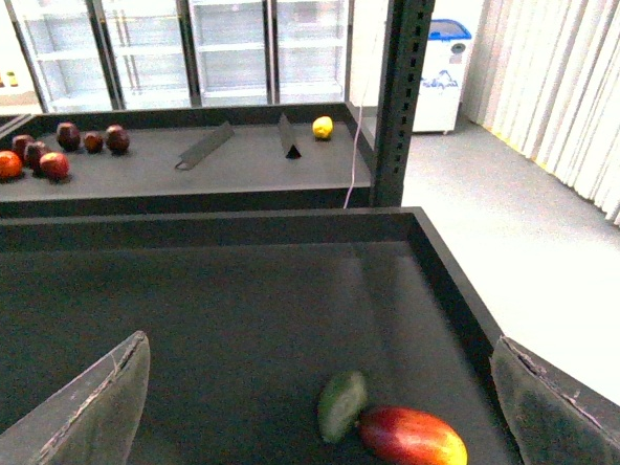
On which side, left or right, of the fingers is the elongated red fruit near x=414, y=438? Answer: Right!
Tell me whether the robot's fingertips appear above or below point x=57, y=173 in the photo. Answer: In the photo, the robot's fingertips are below point x=57, y=173.
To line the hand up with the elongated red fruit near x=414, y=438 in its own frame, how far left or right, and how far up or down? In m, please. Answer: To center the elongated red fruit near x=414, y=438 on the tool axis, the gripper moves 0.134 m to the right and 0.335 m down.
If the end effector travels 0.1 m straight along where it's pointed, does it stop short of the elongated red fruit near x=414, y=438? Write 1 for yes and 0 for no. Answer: 1
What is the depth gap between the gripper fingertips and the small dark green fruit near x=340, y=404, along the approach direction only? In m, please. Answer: 0.271 m.
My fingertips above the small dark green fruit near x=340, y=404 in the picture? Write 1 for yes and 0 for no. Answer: 1.
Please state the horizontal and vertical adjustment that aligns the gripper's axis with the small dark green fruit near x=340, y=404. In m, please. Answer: Go 0.058 m to the right and 0.339 m down.
